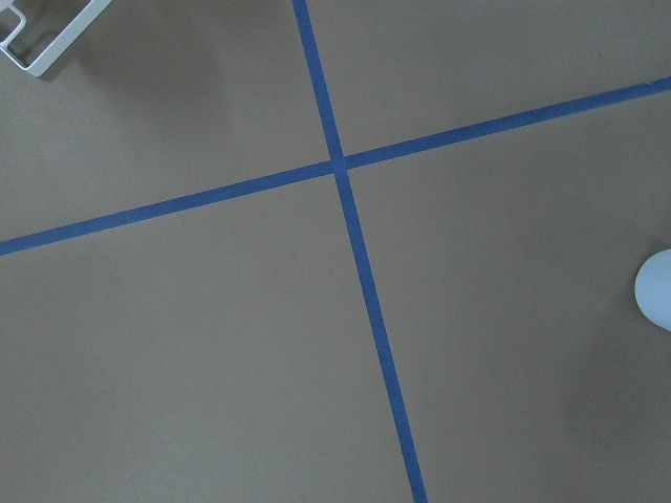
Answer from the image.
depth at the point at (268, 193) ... 36 cm
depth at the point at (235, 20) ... 36 cm
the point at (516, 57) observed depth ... 36 cm
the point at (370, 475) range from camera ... 36 cm
